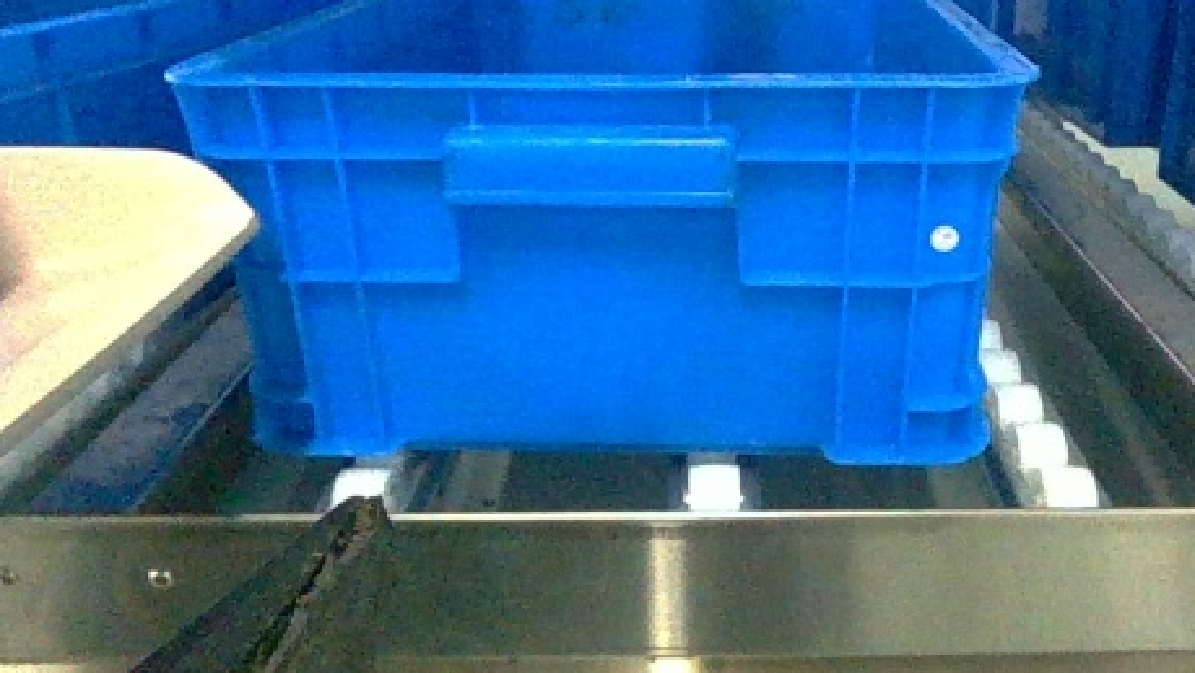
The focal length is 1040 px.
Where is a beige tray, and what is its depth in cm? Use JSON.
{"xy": [27, 297], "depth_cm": 34.7}
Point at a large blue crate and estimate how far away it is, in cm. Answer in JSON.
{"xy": [609, 219], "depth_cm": 39.1}
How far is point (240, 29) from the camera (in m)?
0.648
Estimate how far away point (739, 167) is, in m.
0.379
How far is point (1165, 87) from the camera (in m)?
0.821
